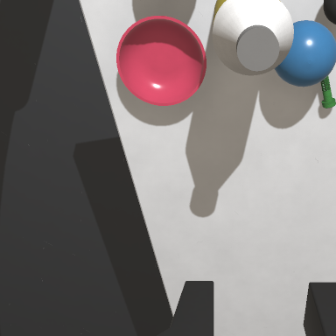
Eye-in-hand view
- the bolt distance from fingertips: 17.3 inches.
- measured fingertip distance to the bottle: 9.8 inches.
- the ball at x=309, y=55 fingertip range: 14.6 inches.
